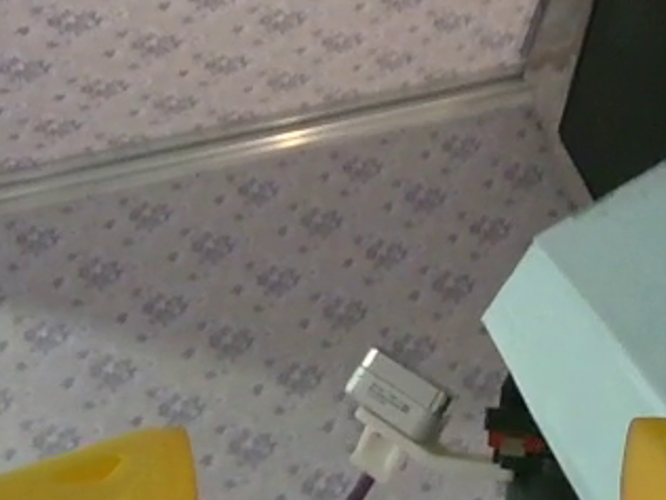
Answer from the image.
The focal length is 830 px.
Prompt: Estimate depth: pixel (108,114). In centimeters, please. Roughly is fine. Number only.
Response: 93

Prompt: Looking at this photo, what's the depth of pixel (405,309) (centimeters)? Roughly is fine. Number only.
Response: 96

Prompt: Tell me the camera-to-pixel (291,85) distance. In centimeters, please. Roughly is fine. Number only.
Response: 96

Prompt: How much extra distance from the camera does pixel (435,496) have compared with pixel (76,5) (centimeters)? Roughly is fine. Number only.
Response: 13

